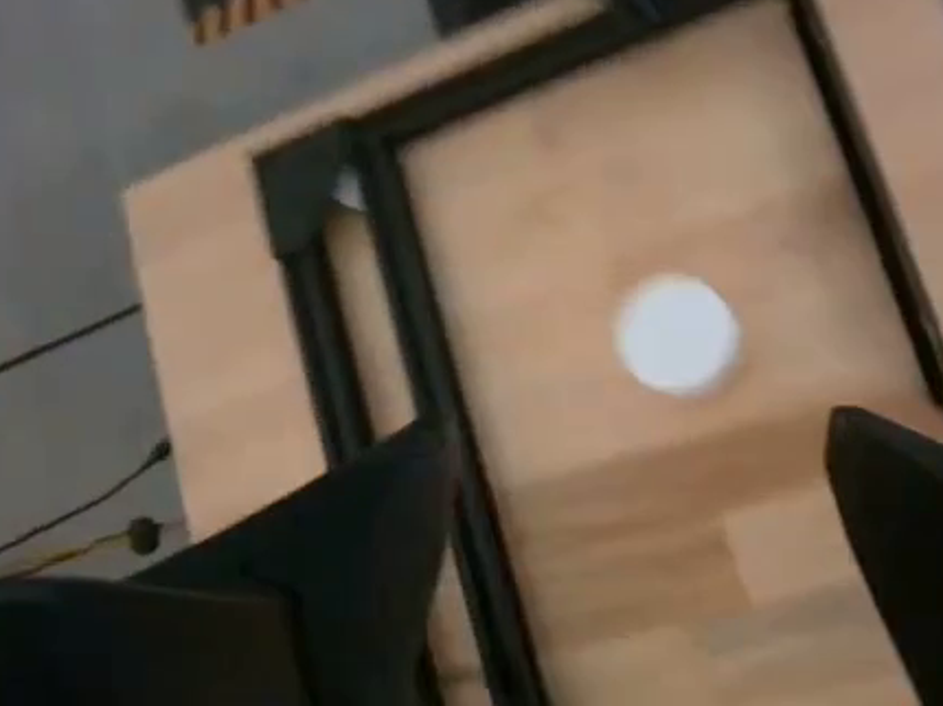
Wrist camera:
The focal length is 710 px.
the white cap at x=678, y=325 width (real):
5.8 centimetres
